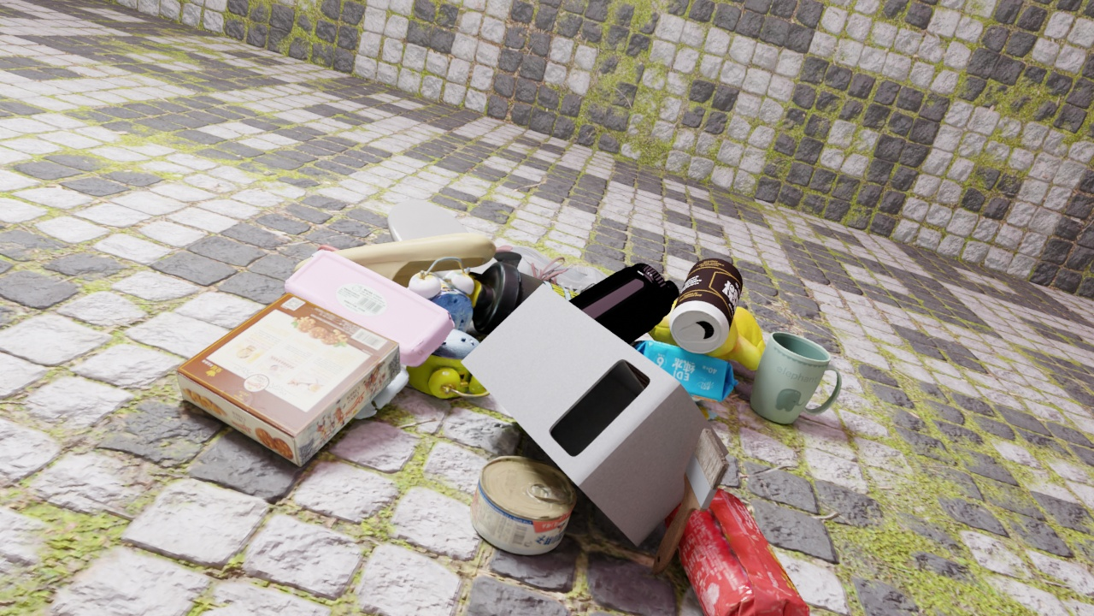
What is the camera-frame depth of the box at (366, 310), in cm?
83.3
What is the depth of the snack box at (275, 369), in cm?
73.3
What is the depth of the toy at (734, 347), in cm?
109.4
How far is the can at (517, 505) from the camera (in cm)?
67.7
